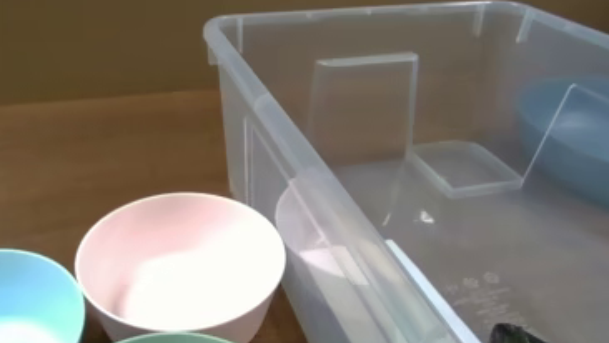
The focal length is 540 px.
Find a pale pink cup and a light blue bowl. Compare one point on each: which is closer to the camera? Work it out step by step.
Pale pink cup: at (180, 260), depth ≈ 35.9 cm
Light blue bowl: at (2, 292), depth ≈ 31.3 cm
Depths: 31.3 < 35.9
Closer to the camera: light blue bowl
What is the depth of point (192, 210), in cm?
35.5
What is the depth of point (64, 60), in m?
0.58
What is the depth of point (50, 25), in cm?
55.5
